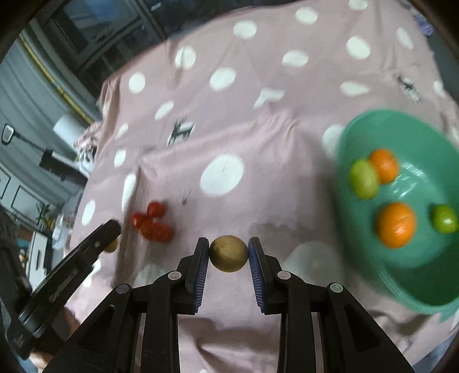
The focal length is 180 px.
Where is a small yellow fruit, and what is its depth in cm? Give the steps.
Location: (228, 253)
Edges: (228, 235), (228, 272)
Apparent size = 272 − 235 = 37 px
Physical size ≈ 2.5 cm
Depth = focal length × physical size / apparent size = 180 × 2.5 / 37 = 12.2 cm
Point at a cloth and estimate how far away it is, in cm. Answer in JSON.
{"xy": [249, 100], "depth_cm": 31.1}
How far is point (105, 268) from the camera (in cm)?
23.7
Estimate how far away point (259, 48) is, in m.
0.34
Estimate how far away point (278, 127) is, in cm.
22.5
